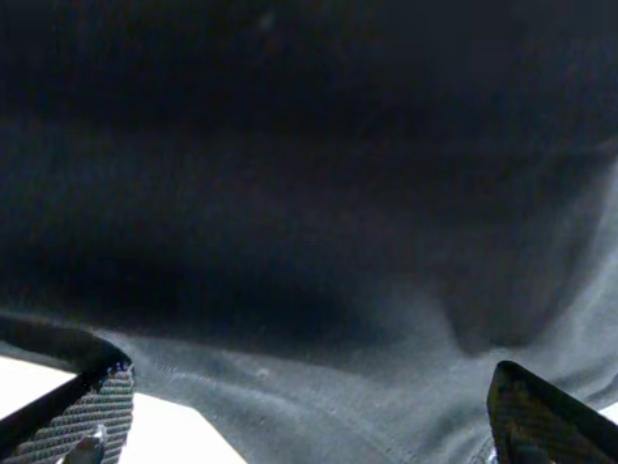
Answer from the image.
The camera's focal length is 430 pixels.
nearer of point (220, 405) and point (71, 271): Point (71, 271)
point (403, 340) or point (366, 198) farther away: Point (403, 340)
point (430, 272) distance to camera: 13 cm
